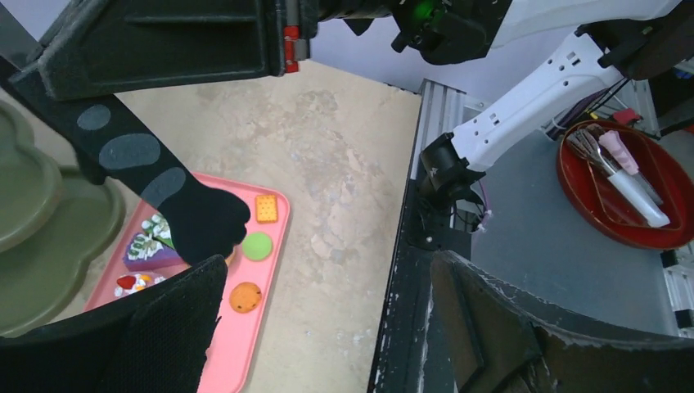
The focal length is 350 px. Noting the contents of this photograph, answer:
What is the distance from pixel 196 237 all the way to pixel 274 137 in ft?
1.564

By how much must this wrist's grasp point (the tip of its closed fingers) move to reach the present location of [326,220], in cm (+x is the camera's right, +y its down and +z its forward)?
(-3.5, 0.9, 42.8)

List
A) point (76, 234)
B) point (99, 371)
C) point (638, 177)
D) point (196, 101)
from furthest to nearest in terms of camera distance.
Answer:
point (638, 177), point (196, 101), point (76, 234), point (99, 371)

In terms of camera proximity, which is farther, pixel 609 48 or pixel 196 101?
pixel 196 101

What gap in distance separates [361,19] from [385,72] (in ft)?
1.835

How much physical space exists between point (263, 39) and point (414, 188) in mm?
493

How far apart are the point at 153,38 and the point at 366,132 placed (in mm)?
564

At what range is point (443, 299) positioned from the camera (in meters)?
0.131

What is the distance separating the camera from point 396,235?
0.590 m

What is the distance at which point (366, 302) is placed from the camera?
52.8cm

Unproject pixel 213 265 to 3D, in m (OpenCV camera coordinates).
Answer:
(-0.052, 0.025, 0.132)

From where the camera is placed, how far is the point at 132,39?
127mm

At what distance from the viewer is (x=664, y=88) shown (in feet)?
3.698

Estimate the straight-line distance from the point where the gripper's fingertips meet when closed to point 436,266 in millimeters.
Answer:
42

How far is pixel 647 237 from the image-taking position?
65.5 centimetres

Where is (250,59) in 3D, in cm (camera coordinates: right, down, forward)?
(-4.5, -6.2, 15.6)

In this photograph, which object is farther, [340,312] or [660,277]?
[660,277]

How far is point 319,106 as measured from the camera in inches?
27.09

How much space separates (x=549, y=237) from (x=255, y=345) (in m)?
0.534

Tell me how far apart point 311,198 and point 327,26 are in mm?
366

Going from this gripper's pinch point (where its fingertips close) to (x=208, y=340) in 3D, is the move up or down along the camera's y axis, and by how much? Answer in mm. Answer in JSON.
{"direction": "down", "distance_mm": 26}

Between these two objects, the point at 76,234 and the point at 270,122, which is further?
the point at 270,122

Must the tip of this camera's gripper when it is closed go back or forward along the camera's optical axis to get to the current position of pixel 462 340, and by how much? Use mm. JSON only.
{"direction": "back", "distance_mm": 37}

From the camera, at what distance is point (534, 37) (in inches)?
24.97

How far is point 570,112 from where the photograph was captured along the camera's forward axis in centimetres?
71.1

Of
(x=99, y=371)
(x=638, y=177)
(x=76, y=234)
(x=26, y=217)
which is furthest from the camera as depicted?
(x=638, y=177)

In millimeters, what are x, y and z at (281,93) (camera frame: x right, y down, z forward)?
(-137, -207, 685)
